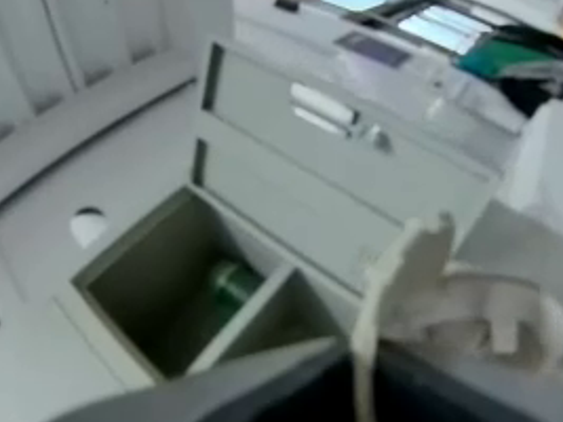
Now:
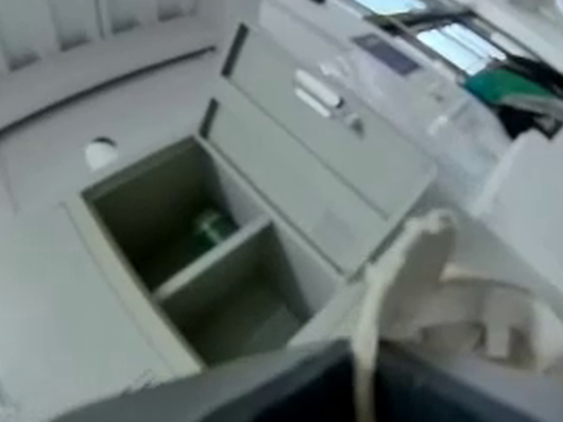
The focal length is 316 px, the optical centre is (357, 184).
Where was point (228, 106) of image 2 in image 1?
[217, 144]
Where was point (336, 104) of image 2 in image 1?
[349, 119]
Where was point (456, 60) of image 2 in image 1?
[443, 42]
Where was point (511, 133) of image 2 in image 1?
[521, 106]
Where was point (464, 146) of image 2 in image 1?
[473, 128]
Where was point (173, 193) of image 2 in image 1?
[179, 253]
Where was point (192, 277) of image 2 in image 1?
[224, 349]
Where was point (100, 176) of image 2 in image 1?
[92, 253]
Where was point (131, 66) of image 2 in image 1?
[113, 116]
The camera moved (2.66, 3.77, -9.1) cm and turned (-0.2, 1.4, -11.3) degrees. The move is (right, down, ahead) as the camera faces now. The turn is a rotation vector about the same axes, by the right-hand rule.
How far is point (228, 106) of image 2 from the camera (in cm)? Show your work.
In image 1: (217, 144)
Lens distortion: too large to triangulate
Depth by eye ≈ 53.9 cm
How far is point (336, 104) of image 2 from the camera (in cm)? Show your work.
In image 1: (349, 119)
Lens distortion: small
Without the rotation = (349, 119) rotated by (0.2, -1.4, 11.3) degrees = (354, 117)
Shift in x = 354 - 336 = 18 px
Pixels from centre = 354 - 357 = -3 px
Depth = (focal length × move right - pixels from centre × move ahead) / shift = (316 × 2.66 - (-3) × (-9.1)) / 18 = (840.56 - 27.3) / 18 = 813.26 / 18 = 45.2 cm
